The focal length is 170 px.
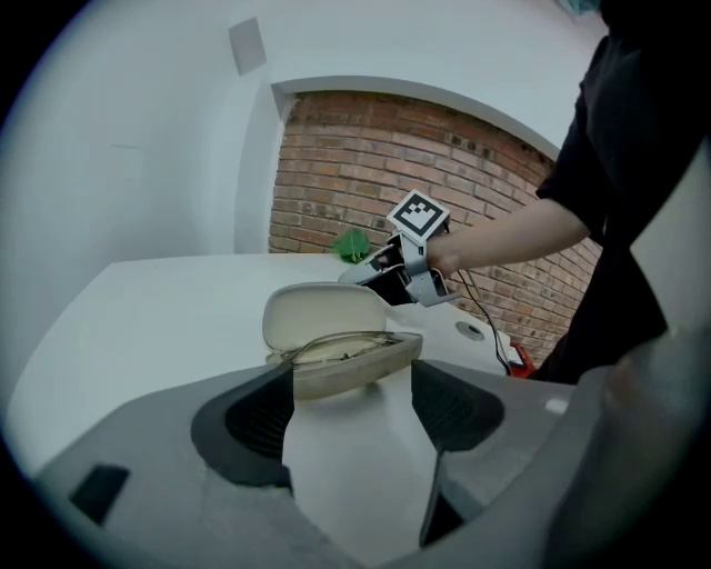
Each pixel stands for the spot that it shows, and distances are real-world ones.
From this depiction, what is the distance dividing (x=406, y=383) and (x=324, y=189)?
70.1 centimetres

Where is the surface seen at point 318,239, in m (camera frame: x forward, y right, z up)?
(0.704, -0.161, 0.186)

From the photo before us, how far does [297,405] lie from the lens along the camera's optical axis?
128 mm

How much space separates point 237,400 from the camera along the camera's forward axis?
4.1 centimetres

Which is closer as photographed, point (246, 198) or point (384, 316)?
point (384, 316)

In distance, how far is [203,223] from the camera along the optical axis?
0.514m

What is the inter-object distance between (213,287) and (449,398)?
37.2cm

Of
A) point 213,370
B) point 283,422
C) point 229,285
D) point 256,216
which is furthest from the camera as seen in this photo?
point 256,216

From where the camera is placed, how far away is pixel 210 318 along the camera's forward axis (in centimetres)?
19.4

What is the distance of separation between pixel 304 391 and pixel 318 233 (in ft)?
2.195

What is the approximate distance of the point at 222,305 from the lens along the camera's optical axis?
0.747 ft

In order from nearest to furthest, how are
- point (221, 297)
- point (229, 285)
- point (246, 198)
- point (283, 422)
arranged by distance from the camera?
1. point (283, 422)
2. point (221, 297)
3. point (229, 285)
4. point (246, 198)

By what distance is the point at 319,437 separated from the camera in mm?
106

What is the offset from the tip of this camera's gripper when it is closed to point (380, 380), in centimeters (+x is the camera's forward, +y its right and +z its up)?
(6.1, 2.0, -5.6)

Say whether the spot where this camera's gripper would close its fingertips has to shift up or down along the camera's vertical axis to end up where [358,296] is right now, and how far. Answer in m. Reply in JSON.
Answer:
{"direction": "up", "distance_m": 0.034}

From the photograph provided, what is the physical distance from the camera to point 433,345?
9.70 inches

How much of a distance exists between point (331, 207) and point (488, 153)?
685mm

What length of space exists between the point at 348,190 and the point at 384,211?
16.9 centimetres

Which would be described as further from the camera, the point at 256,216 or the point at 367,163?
the point at 256,216

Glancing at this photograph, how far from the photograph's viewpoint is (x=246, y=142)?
1.434 feet

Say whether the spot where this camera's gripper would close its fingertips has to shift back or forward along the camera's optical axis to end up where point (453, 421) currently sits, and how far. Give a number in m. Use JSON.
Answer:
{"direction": "back", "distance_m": 0.060}

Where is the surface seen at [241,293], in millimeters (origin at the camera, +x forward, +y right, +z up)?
(268, -204, -21)

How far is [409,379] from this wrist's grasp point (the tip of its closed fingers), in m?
0.107

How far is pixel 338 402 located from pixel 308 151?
2.684ft

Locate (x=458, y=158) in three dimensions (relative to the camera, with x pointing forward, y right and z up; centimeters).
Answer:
(50.0, 39.7, 48.0)

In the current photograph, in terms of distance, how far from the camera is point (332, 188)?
2.045ft

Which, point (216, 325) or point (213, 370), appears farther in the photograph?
point (216, 325)
